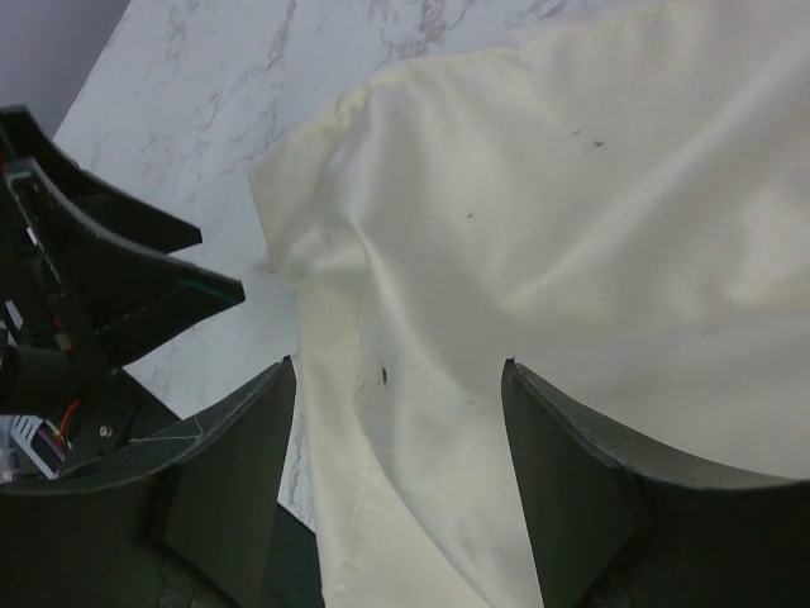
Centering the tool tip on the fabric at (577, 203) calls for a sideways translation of 3.6 inches right.
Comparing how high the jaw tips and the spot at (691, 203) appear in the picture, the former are lower.
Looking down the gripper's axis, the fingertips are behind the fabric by 4.7 inches.
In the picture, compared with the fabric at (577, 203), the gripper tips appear lower.
